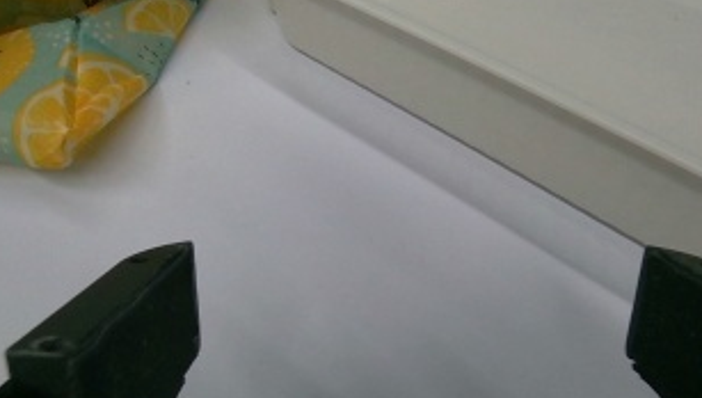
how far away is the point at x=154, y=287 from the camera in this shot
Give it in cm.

Approx. 7 cm.

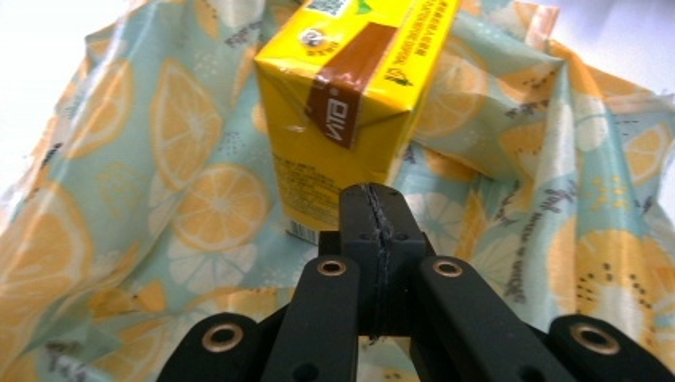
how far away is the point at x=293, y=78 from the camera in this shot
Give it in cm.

Approx. 11 cm.

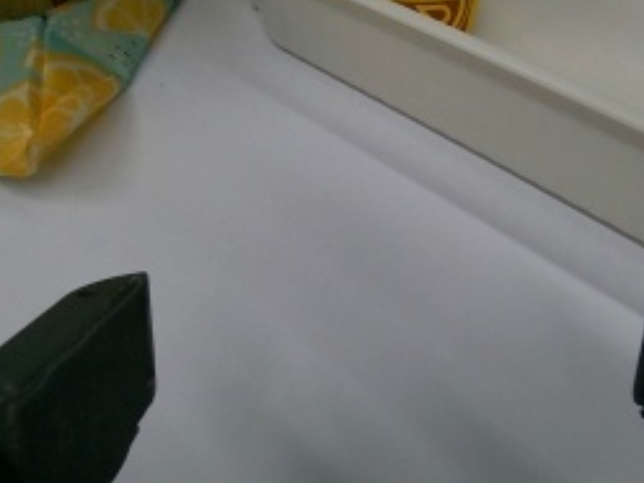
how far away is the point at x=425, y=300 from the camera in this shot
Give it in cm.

Approx. 15 cm.

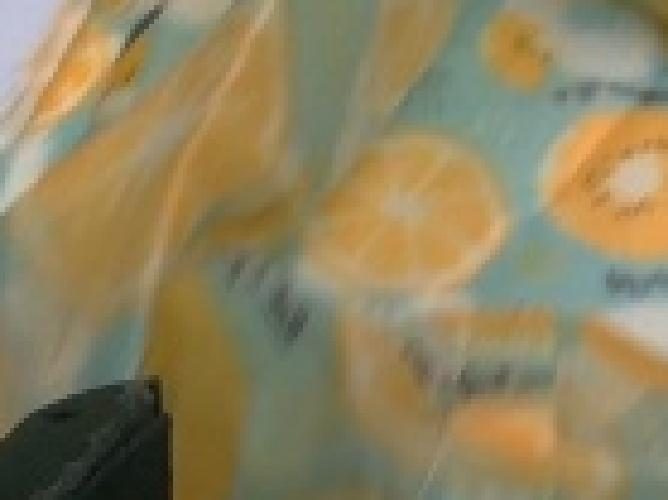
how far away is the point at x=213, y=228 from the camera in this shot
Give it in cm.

Approx. 16 cm.

